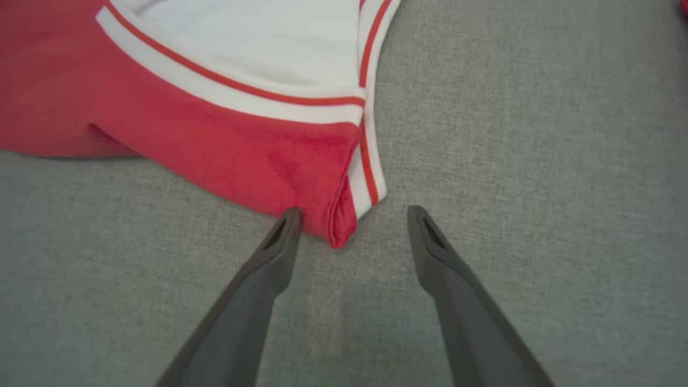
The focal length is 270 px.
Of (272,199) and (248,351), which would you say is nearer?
(248,351)

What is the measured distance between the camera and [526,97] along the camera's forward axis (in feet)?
0.43

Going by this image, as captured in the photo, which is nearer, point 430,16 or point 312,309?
point 312,309

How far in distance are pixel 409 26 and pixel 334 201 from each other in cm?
10.8

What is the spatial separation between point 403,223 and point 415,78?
0.07m

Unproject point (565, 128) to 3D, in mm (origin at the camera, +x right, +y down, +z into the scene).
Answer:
(107, -31, 125)

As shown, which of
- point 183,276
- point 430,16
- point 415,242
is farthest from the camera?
point 430,16

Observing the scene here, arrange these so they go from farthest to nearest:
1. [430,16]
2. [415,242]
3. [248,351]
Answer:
[430,16] → [415,242] → [248,351]

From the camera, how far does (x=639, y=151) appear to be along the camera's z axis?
12.2cm

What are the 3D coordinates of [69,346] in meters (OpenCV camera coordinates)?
(-0.132, 0.075, 0.121)

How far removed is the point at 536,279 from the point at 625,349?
47 mm

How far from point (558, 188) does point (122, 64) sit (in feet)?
0.72

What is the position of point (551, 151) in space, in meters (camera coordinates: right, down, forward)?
(0.098, -0.019, 0.123)

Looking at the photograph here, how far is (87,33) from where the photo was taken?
0.14 metres

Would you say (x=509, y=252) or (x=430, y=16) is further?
(x=430, y=16)

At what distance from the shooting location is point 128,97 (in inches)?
4.96

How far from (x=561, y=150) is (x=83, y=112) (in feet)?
0.76

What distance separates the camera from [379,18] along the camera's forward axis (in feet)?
0.44

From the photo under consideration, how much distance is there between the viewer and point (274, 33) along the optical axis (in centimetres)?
12.9

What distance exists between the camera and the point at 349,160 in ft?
0.36

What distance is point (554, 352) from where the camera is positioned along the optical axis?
106 mm

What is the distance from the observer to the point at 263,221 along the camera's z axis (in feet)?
0.40

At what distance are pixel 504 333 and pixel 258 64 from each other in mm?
139
